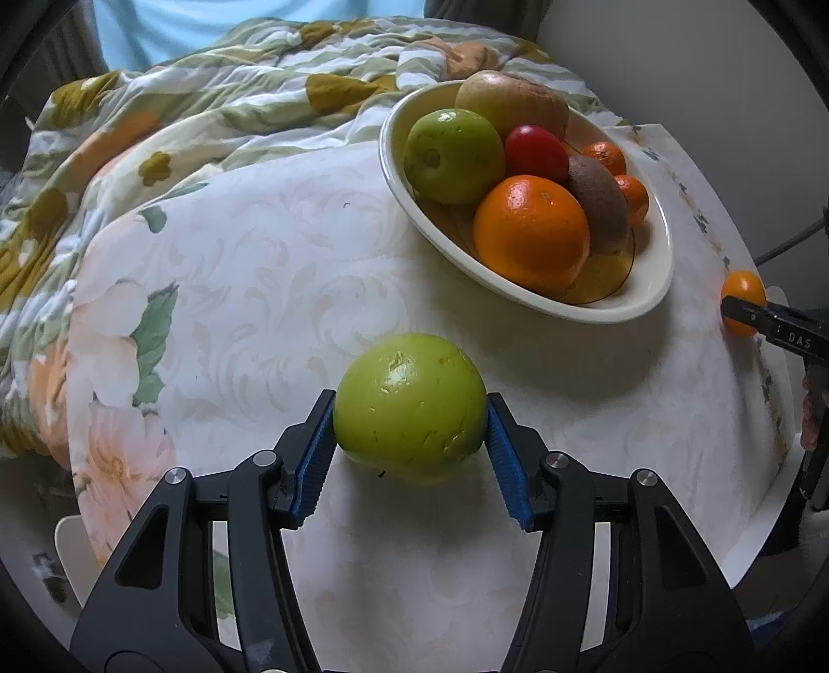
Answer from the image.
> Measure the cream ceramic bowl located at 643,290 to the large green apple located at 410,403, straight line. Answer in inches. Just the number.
5.9
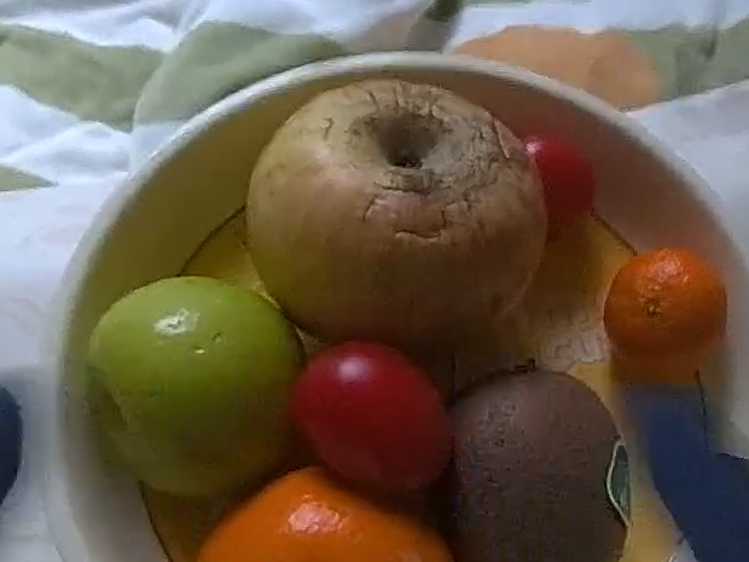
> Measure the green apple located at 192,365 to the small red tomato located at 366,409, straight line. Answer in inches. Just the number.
1.4
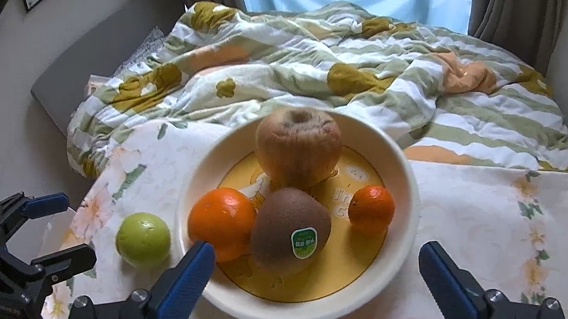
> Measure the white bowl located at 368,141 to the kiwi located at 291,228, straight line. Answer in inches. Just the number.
4.5
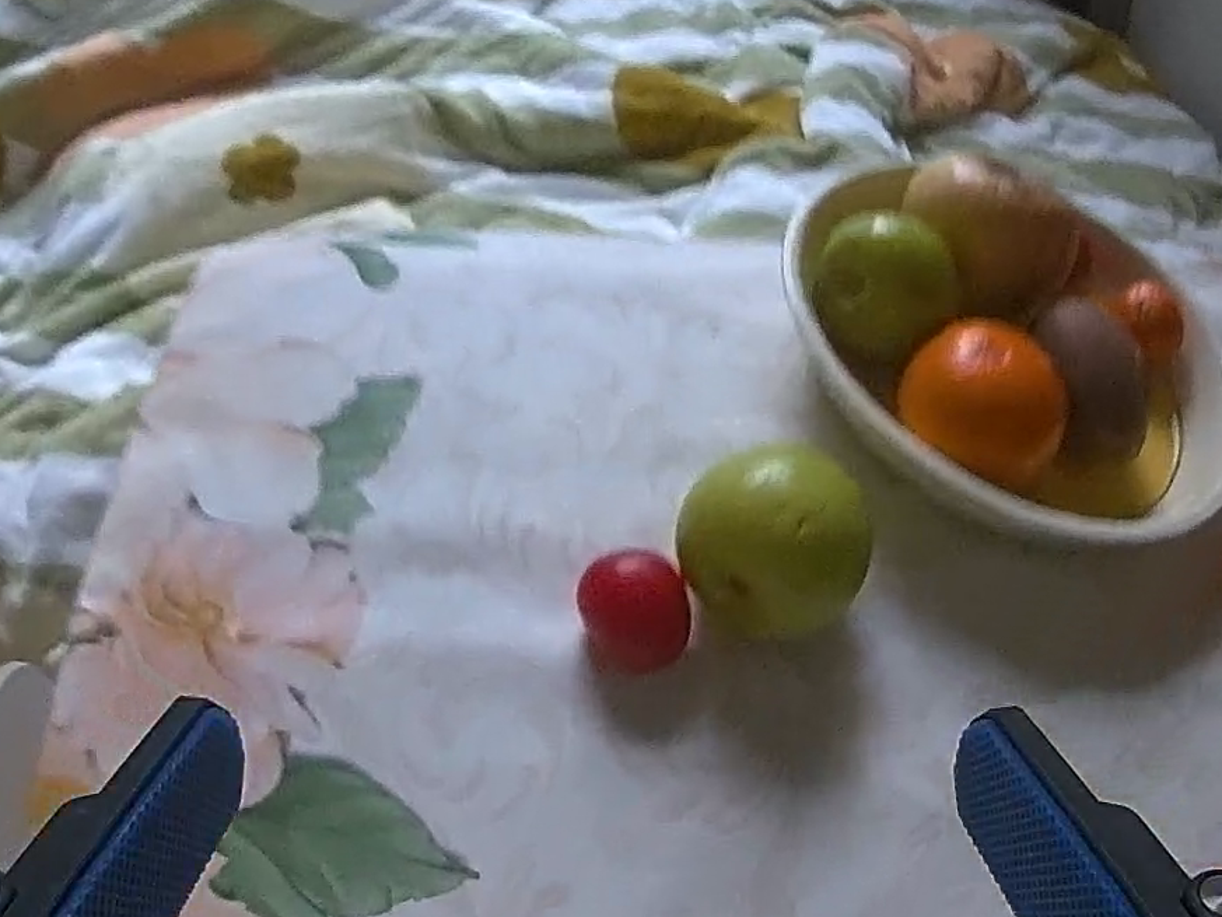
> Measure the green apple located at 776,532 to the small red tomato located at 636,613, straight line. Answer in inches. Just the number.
1.7
